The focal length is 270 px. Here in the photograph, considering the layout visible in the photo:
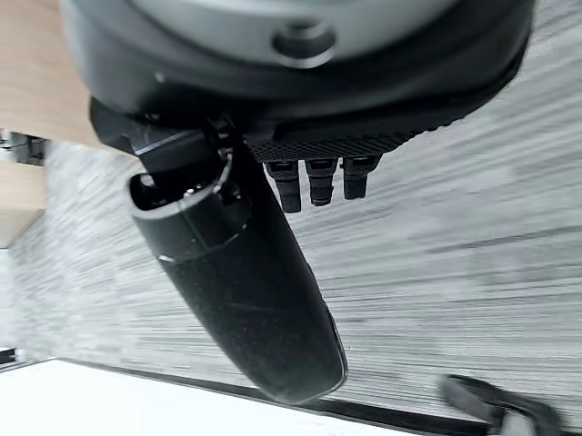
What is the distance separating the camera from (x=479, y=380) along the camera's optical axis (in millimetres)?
511

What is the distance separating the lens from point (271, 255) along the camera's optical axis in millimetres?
66

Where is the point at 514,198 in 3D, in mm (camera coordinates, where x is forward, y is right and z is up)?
(487, 395, 51)

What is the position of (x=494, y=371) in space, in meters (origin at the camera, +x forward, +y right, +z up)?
(0.499, 0.371, -0.261)

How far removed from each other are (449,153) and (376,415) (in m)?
0.584

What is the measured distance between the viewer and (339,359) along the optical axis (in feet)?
0.289

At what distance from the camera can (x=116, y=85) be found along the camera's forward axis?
0.162ft

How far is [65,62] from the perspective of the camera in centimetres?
73.2

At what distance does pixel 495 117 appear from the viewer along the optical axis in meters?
0.504

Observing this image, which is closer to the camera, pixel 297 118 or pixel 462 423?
pixel 297 118

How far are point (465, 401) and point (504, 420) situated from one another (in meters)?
0.062

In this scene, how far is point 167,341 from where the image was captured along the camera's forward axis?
47.01 inches

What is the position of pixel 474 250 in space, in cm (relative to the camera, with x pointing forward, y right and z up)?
(52.2, 34.8, -4.4)

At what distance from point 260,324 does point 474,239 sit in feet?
1.885

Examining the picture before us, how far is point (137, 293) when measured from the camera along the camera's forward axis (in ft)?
4.413

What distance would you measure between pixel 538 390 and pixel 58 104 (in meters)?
1.226

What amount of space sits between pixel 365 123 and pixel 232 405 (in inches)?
36.63

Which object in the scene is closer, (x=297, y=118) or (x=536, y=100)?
(x=297, y=118)

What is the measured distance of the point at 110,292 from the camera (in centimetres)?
150.7

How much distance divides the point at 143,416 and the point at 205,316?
105.0 centimetres

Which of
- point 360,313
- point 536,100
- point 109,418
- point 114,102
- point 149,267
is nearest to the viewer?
point 114,102

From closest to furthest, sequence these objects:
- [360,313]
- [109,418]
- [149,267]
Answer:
[360,313] → [109,418] → [149,267]
